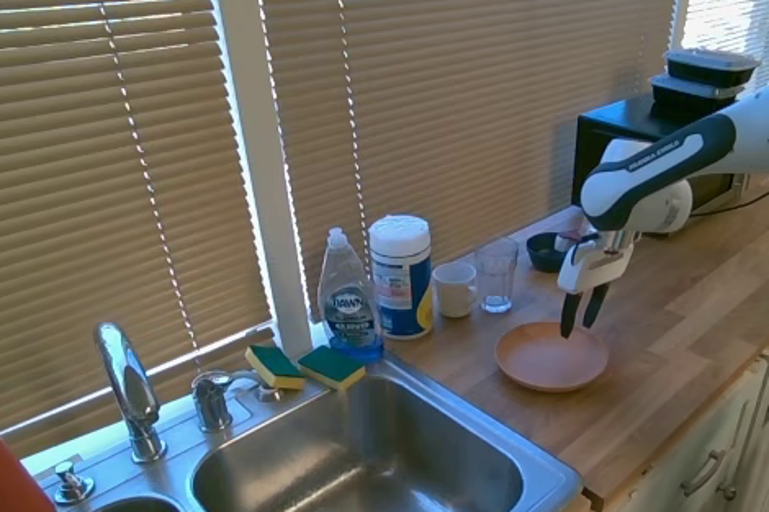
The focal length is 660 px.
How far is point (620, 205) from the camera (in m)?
0.923
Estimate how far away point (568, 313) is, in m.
1.131
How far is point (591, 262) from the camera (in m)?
1.085
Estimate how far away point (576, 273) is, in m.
1.058
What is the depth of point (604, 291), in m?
1.194
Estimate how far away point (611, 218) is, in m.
0.941
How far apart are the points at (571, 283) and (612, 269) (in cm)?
13.5
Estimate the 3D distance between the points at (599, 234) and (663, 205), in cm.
13.9
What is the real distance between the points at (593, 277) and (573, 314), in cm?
7.3
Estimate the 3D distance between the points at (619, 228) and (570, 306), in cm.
20.5
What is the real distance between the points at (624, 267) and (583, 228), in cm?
14.7
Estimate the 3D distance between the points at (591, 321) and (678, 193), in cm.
32.2
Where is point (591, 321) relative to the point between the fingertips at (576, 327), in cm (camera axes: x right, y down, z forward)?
3.2, -1.1, 2.4
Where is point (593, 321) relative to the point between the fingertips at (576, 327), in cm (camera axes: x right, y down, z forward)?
3.4, -1.1, 2.1
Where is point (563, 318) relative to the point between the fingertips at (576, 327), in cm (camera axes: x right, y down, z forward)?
-3.2, -1.9, -4.9
